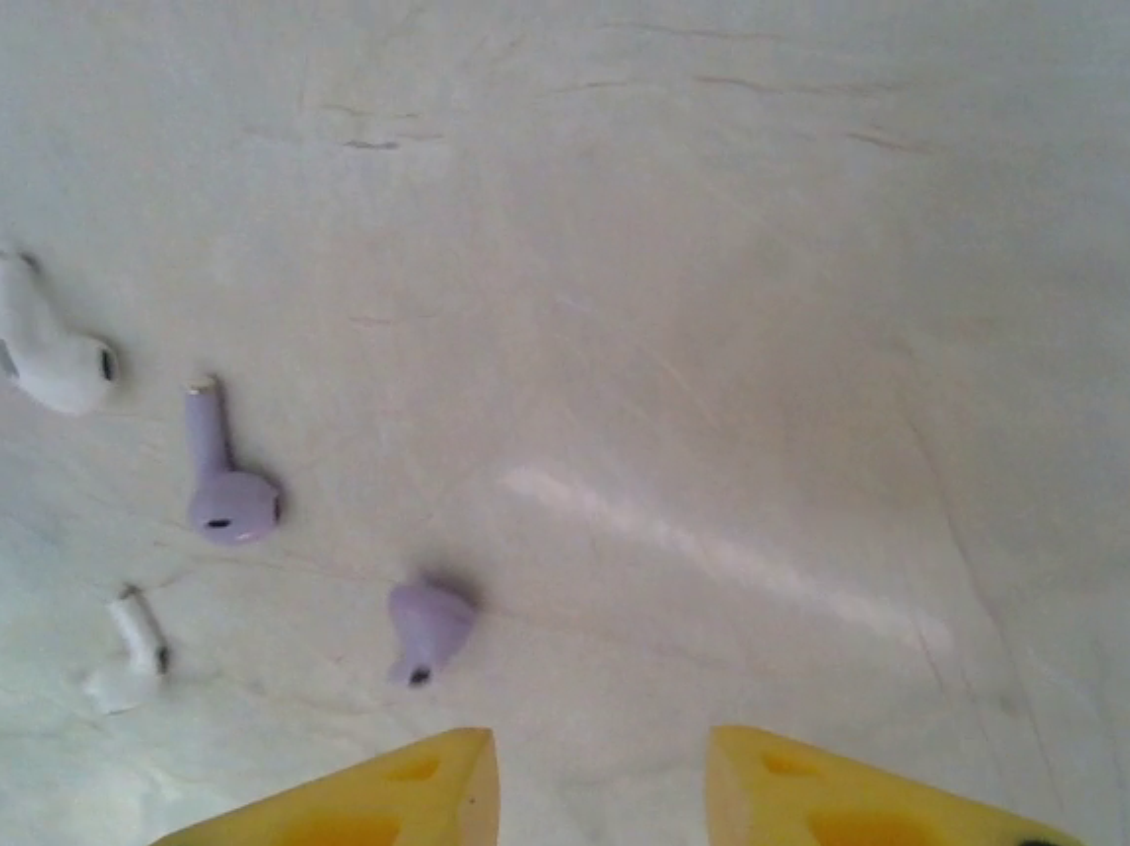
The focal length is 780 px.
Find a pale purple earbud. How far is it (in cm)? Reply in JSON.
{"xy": [430, 616], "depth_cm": 14.0}
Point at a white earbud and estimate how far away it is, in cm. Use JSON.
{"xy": [68, 369], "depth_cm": 14.6}
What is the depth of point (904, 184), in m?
0.091
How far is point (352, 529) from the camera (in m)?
0.150
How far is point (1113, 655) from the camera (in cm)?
10.6
